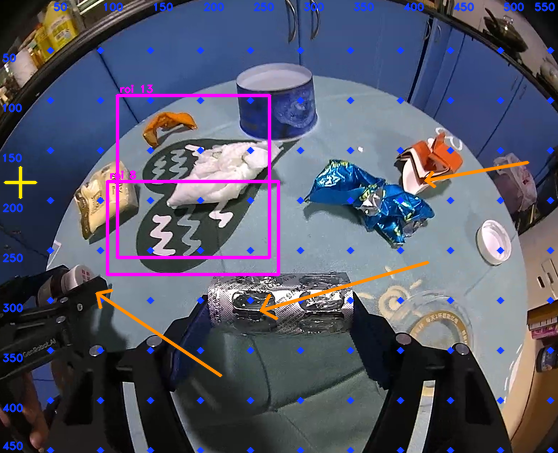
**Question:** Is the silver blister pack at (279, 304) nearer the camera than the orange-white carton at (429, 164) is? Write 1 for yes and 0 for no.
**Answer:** 1

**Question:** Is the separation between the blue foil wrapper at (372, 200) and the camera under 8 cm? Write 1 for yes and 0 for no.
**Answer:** 0

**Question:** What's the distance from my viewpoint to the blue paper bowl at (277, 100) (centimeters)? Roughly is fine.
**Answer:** ~16 cm

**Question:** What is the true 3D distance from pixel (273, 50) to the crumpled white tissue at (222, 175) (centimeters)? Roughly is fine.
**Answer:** ~39 cm

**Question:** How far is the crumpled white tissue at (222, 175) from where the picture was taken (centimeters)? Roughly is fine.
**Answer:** ~15 cm

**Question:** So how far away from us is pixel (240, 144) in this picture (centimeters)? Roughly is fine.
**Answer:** ~16 cm

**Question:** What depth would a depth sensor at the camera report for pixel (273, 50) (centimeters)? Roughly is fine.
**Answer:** ~35 cm

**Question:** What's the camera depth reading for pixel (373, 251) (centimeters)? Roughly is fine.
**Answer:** ~14 cm

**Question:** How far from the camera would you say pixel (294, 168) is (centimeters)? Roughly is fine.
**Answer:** ~18 cm

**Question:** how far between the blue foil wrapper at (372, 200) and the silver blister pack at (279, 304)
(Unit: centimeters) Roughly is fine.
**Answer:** ~9 cm

